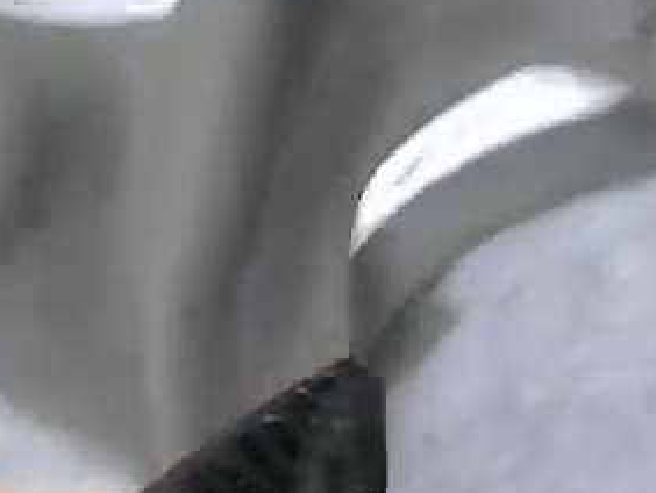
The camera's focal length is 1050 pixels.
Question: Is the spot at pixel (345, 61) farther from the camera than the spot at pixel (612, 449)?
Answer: No.

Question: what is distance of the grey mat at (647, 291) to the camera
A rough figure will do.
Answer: ~218 mm.

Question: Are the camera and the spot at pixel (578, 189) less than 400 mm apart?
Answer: Yes.

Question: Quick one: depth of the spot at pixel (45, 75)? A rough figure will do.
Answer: ~216 mm.

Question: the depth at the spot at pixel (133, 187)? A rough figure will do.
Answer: ~225 mm.

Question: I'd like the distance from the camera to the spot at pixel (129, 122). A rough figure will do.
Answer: ~218 mm.

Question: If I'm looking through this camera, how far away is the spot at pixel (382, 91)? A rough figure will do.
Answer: ~207 mm.

